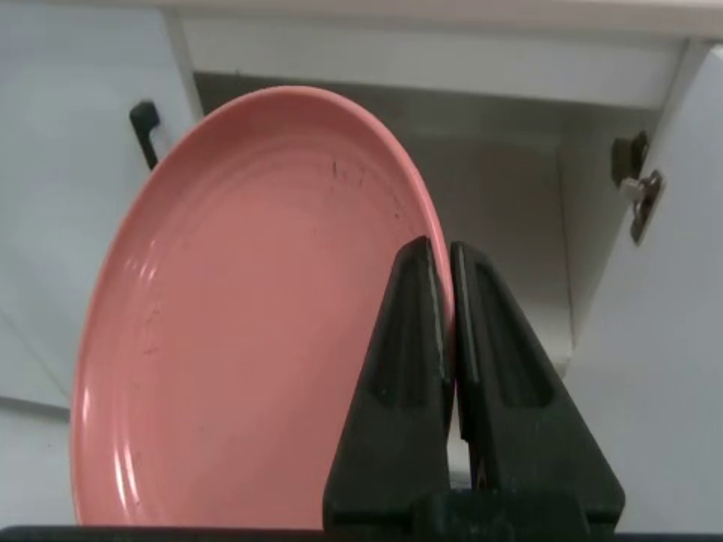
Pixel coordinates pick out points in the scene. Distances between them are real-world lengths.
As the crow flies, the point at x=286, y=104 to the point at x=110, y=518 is 15.5 cm.
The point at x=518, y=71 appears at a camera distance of 33.0 cm.
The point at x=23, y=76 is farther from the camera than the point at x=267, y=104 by 26.4 cm.
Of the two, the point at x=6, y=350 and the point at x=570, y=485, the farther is the point at x=6, y=350.
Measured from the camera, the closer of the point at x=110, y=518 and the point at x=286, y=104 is the point at x=286, y=104.
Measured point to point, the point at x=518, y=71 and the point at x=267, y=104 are 23.7 cm apart.
